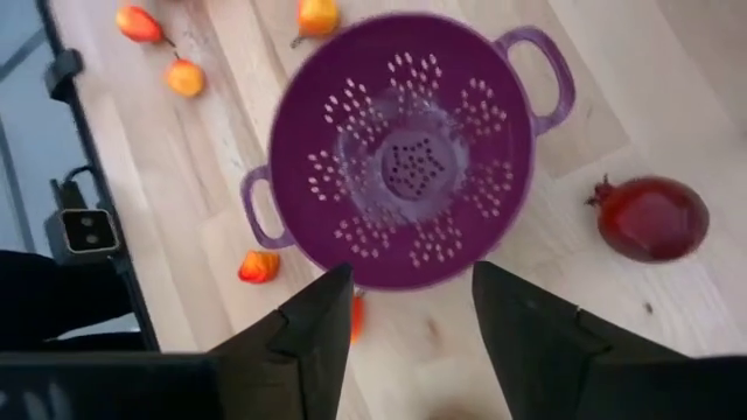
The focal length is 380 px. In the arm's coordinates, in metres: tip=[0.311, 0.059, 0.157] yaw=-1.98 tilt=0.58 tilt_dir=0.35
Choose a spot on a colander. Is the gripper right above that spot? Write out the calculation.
Colander: at (409, 126)
Going straight down, the gripper lands at: (473, 255)
Gap right in the image: about -0.047 m
Gap up in the image: about 0.084 m
Image right, in the arm's axes = (cos(yaw), sin(yaw)) = (cos(-1.98), sin(-1.98)) = (-0.398, -0.917)
Image up, in the arm's axes = (-sin(yaw), cos(yaw)) = (0.917, -0.398)
Move = gap right * image right + gap up * image up = -0.047 * (-0.398, -0.917) + 0.084 * (0.917, -0.398) = (0.096, 0.010) m
Target = tip + move = (0.311, 0.059) + (0.096, 0.010) = (0.407, 0.069) m
Length of the move = sqrt(0.096^2 + 0.010^2) = 0.097 m
Lined up (within 0.02 m)? 0.097 >= 0.02, so no
